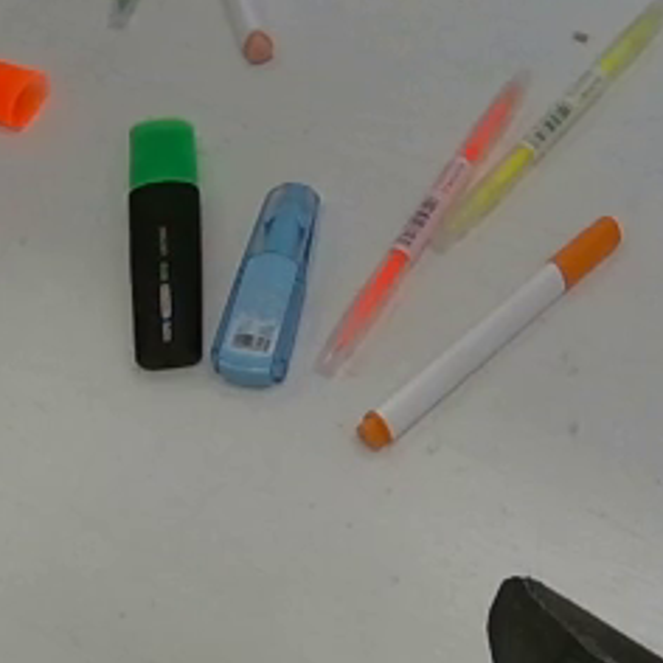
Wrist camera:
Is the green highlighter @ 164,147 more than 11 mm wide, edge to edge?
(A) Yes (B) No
A
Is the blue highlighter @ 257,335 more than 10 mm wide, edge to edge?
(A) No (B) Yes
B
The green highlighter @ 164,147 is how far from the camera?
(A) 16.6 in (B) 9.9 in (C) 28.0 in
A
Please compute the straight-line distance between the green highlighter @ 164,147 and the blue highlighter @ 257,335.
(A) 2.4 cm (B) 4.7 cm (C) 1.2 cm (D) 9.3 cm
D
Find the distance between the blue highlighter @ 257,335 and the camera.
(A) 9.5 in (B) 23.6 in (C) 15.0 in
C
